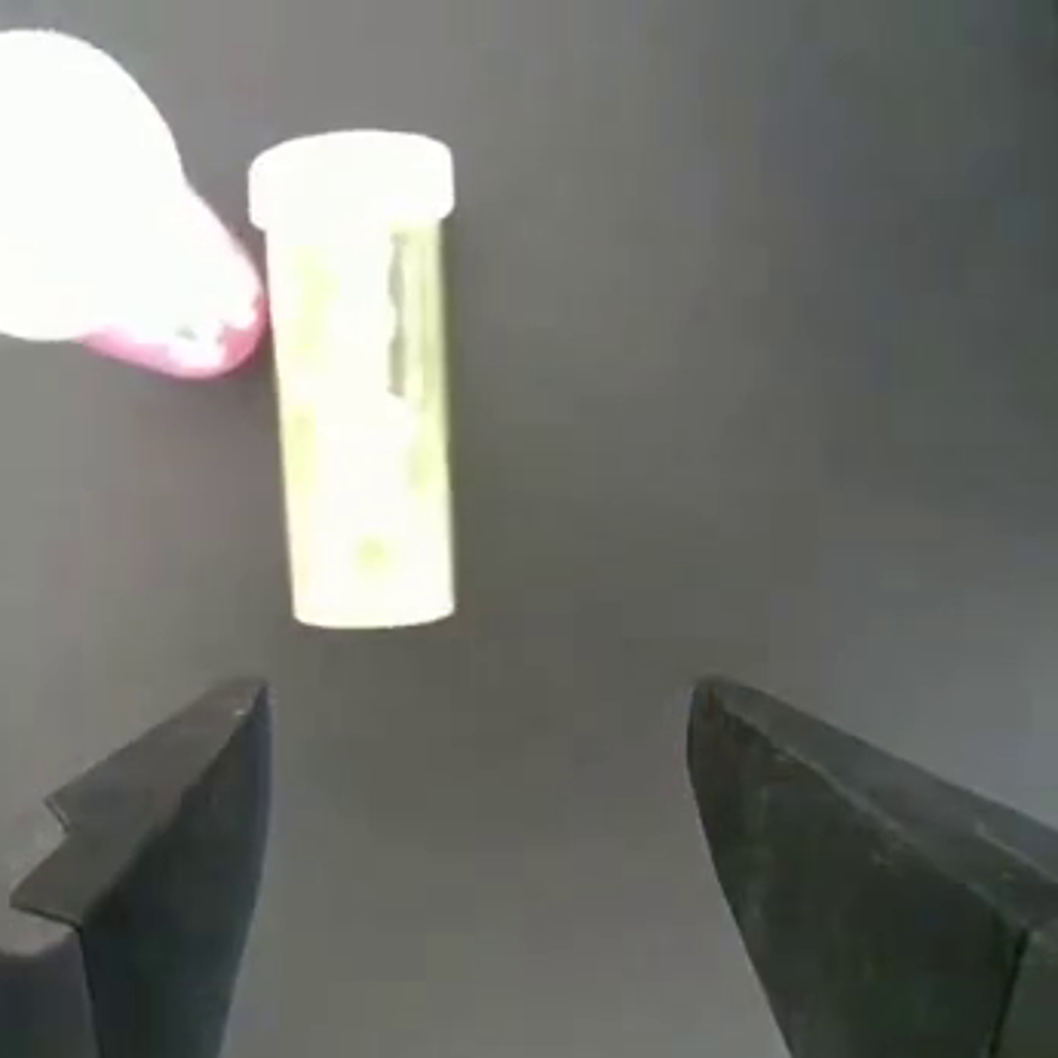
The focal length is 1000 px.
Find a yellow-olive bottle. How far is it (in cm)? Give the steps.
Location: (363, 381)
Endpoints: (350, 133), (354, 627)
Size in pixels = √((354 − 350)² + (627 − 133)²) = 494 px
Actual size ≈ 6.5 cm
Depth = focal length × actual size ÷ size in pixels = 1000 × 6.5 ÷ 494 = 13.2 cm
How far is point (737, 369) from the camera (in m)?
0.144
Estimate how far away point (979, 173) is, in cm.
14.0
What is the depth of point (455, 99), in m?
0.145
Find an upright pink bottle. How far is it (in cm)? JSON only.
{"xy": [56, 240], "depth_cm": 8.7}
